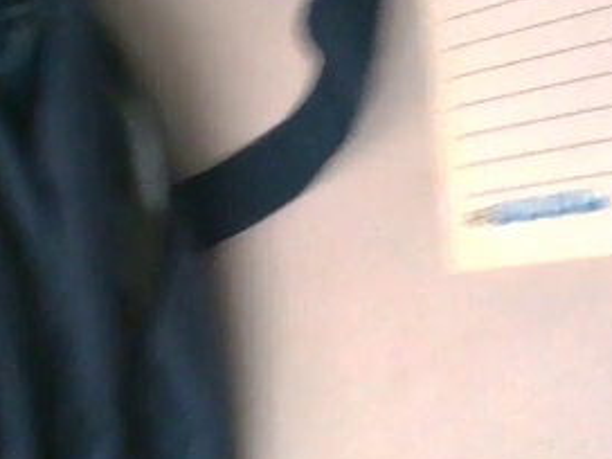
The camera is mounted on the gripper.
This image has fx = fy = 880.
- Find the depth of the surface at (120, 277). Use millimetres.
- I'd say 249 millimetres.
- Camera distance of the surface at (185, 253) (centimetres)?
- That's 26 centimetres.
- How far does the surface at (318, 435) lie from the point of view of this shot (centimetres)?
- Looks like 26 centimetres.
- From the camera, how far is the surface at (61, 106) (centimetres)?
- About 25 centimetres.
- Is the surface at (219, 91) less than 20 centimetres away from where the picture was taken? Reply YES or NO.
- NO
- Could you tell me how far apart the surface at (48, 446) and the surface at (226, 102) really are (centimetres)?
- They're about 12 centimetres apart.
